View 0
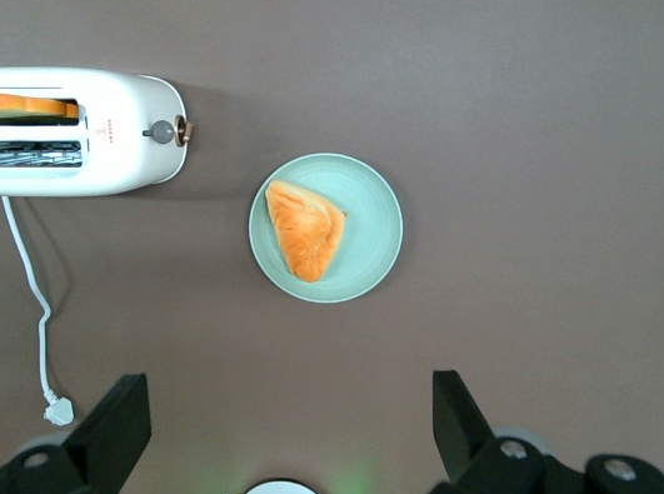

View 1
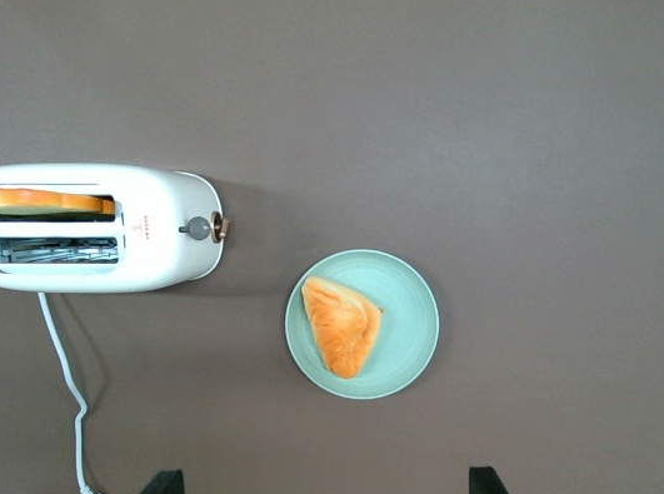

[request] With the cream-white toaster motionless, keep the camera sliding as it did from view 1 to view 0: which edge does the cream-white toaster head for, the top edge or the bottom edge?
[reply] the top edge
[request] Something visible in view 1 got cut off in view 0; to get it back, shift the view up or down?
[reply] up
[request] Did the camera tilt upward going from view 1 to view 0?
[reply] no
